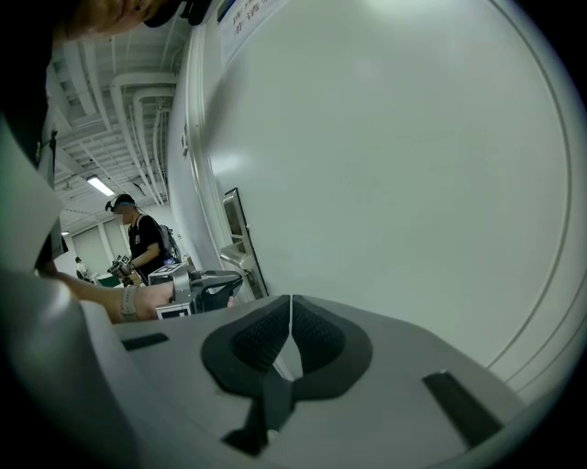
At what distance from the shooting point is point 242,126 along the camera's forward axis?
8.18 inches

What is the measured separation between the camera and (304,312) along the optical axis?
0.08m

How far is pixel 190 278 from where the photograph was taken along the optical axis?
23.3 centimetres

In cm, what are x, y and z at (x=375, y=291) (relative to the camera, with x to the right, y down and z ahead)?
(10.0, 7.4, 14.2)

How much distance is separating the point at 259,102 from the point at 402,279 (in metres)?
0.30

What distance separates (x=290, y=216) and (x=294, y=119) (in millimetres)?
128

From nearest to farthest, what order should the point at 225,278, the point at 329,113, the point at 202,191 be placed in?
the point at 329,113 → the point at 225,278 → the point at 202,191

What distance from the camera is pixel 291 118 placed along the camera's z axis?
14.6cm

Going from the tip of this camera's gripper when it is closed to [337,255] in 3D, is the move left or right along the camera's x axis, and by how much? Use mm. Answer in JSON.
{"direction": "right", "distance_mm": 64}

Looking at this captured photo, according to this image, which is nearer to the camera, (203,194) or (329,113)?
(329,113)

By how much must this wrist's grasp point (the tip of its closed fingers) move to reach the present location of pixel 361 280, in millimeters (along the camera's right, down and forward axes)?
(91, 8, 45)

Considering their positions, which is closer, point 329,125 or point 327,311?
point 327,311

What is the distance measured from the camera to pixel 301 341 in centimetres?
8.4

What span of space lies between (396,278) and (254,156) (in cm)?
26.0

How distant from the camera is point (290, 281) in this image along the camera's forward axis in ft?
0.81

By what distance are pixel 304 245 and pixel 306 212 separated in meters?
0.05

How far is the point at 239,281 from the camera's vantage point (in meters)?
0.29

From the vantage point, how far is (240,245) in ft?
1.01

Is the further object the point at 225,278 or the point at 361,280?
the point at 225,278

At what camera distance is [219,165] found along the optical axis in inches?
12.04

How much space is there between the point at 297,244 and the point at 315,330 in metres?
0.14

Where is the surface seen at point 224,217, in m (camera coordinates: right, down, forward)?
(-0.190, -0.035, 0.371)

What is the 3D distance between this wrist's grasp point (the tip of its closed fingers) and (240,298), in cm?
46.0

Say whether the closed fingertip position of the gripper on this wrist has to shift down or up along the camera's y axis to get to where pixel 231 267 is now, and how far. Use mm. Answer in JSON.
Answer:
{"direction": "down", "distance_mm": 71}

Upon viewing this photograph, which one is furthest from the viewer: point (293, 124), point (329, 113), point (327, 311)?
point (293, 124)

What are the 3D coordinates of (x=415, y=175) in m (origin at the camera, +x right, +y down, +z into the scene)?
(0.103, -0.046, 0.089)

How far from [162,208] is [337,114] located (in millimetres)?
4307
